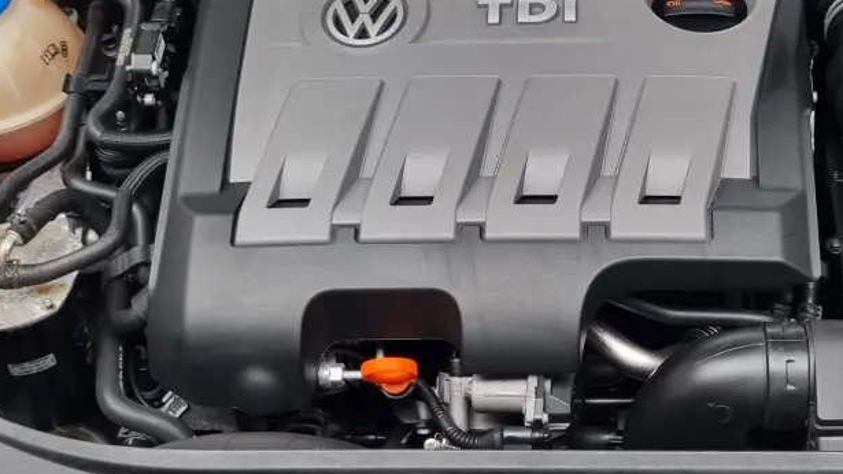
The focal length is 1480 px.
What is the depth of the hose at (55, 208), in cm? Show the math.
Opposite edges: (18, 235), (111, 196)
Real size ≈ 7.7 cm
Size in pixels = √((111 − 18)² + (235 − 196)²) = 101 px
Distance from the camera = focal length × real size ÷ size in pixels = 1480 × 7.7 ÷ 101 = 112.8 cm
